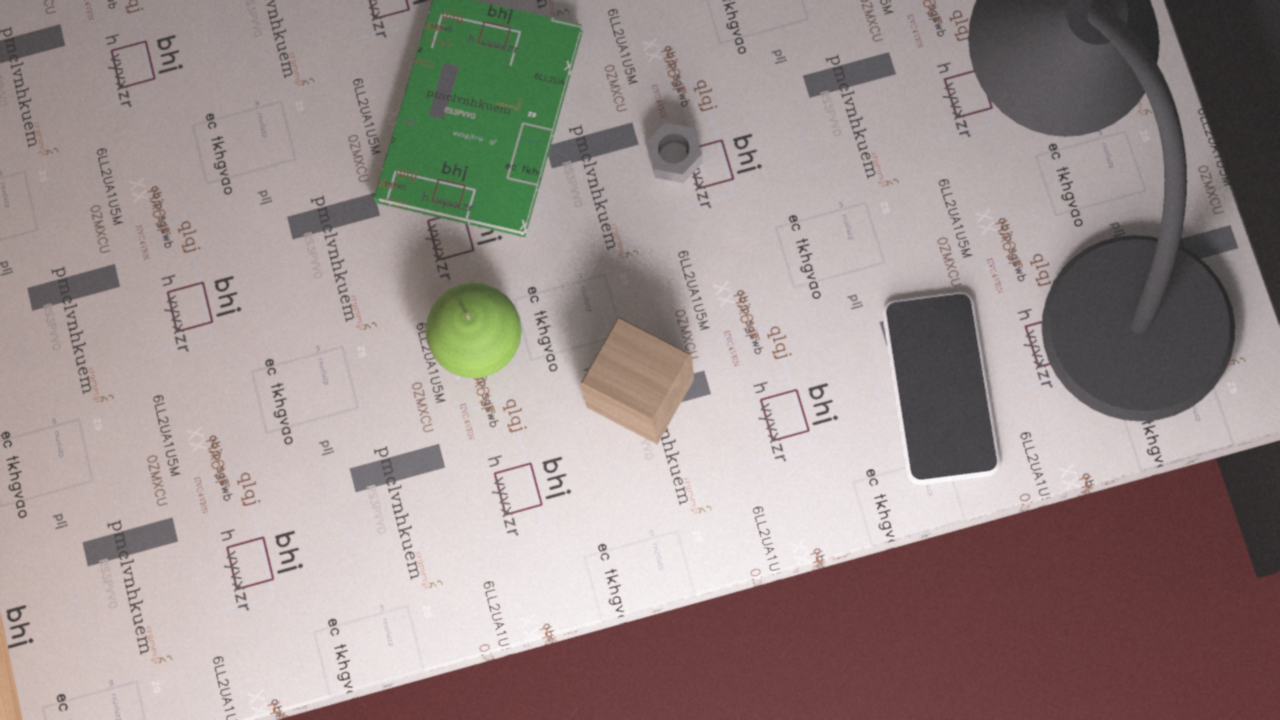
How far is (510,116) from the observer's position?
1980 mm

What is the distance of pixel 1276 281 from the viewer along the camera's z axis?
7.349ft

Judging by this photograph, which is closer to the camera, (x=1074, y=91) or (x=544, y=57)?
(x=1074, y=91)

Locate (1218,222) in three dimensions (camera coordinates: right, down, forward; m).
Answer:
(0.439, -0.104, 1.946)

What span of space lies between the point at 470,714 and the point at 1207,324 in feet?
3.265

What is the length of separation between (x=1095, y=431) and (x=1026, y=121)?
0.301 m

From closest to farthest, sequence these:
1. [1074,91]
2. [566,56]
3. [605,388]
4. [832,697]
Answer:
[1074,91] < [605,388] < [566,56] < [832,697]

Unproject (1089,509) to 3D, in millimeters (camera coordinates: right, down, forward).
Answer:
(461, 153, 2631)

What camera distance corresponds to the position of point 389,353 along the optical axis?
6.397 ft

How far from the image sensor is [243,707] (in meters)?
1.884

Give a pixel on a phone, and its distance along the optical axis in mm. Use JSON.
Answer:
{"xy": [941, 388], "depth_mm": 1914}

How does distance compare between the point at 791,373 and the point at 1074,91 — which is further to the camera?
the point at 791,373

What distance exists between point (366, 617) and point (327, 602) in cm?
3.2

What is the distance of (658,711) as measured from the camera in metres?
2.598

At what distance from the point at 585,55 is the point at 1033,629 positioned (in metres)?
0.901

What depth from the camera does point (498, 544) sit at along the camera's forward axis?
1.907 meters

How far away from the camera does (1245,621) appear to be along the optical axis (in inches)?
102.11

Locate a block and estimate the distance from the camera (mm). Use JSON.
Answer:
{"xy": [637, 380], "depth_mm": 1859}

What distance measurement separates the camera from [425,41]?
78.72 inches
